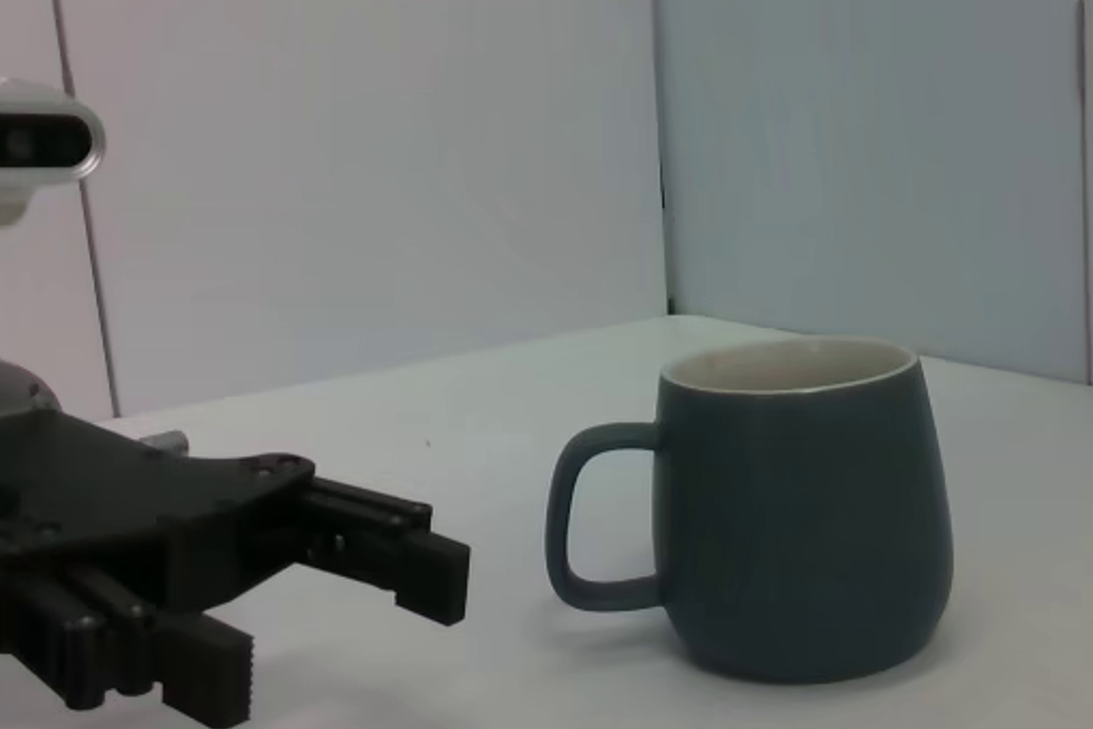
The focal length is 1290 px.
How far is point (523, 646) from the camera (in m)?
0.416
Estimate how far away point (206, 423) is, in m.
0.754
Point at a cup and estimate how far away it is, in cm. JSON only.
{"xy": [802, 528], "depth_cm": 37.3}
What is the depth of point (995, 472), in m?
0.562
